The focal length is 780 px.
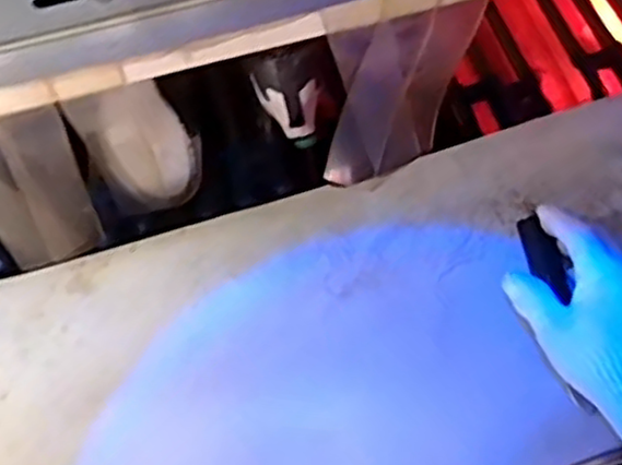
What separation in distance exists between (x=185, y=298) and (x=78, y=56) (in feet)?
0.772

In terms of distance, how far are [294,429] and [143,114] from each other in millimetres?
335

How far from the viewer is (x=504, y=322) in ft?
2.120

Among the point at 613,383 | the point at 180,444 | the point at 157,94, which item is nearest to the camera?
the point at 613,383

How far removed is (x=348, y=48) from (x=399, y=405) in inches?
11.27

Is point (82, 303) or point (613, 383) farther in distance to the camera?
point (82, 303)

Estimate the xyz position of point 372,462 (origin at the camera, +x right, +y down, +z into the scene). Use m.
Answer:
(0.048, 0.178, 0.618)

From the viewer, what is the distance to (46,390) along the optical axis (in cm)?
67.0

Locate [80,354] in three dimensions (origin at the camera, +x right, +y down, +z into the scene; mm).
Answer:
(-193, 102, 681)

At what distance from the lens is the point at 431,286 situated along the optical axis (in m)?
0.667

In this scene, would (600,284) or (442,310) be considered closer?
(600,284)

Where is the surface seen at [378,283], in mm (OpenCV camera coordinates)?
(59, 43, 672)

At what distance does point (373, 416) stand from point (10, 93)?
1.192 feet

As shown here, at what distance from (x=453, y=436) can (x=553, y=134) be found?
30.3 cm

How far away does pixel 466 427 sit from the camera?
0.619m

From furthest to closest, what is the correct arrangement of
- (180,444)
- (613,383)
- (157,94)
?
(157,94), (180,444), (613,383)

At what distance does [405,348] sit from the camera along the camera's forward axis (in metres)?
0.652

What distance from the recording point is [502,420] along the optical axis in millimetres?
614

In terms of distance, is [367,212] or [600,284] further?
[367,212]

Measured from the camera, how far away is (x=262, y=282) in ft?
2.234

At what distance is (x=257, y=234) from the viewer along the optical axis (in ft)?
2.295

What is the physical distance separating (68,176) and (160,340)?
155 mm

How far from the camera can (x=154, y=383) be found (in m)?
0.656
